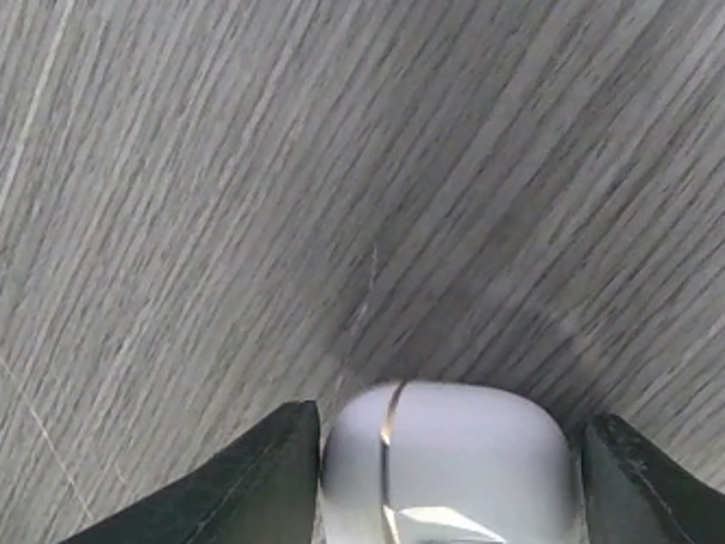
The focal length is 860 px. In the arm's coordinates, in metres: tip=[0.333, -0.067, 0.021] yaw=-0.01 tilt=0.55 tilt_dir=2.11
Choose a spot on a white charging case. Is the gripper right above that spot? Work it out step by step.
White charging case: pixel (451, 481)
Spot straight below the gripper: (446, 432)
Error right in the picture ≈ 0.005 m
Error up in the picture ≈ -0.001 m
Picture right, in the arm's axes = (cos(yaw), sin(yaw)) = (cos(-0.01), sin(-0.01)) = (1.000, -0.010)
Picture up, in the arm's axes = (-sin(yaw), cos(yaw)) = (0.010, 1.000)
Move = error right × picture right + error up × picture up = 0.005 × (1.000, -0.010) + (-0.001) × (0.010, 1.000) = (0.005, -0.001) m
Target = tip + move = (0.333, -0.067) + (0.005, -0.001) = (0.338, -0.068) m
Length of the move = √(0.005² + (-0.001)²) = 0.005 m
Lined up (within 0.02 m)? 0.005 < 0.02, so yes
